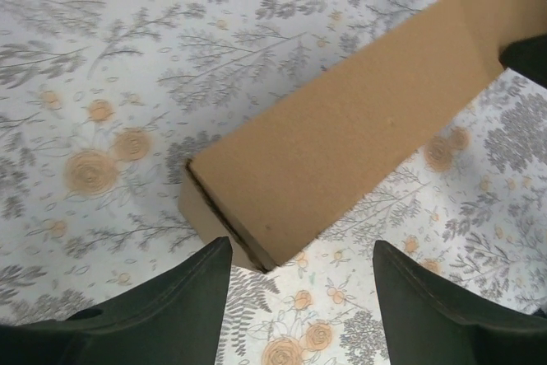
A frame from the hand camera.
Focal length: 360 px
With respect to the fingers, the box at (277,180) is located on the left.
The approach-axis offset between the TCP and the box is 2.9 centimeters.
